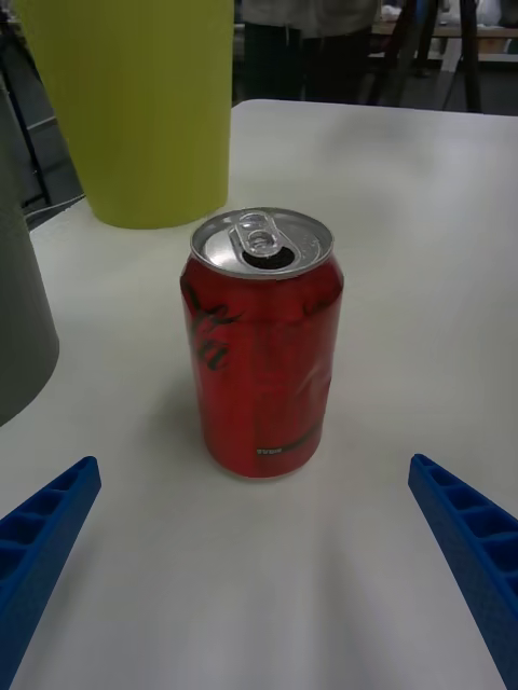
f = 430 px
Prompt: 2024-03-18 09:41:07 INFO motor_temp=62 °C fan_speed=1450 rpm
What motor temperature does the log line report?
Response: The log line reports a motor temperature of 62 °C.

Prompt: The can at [262, 344] is how far from the spot at [213, 139] in cm? Just the number.
Response: 33.9

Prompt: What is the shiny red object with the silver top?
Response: It is an opened drink can.

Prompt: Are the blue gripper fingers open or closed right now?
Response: They are open.

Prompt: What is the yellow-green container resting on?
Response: On a white table.

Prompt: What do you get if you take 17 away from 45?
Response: Taking 17 away from 45 leaves 28.

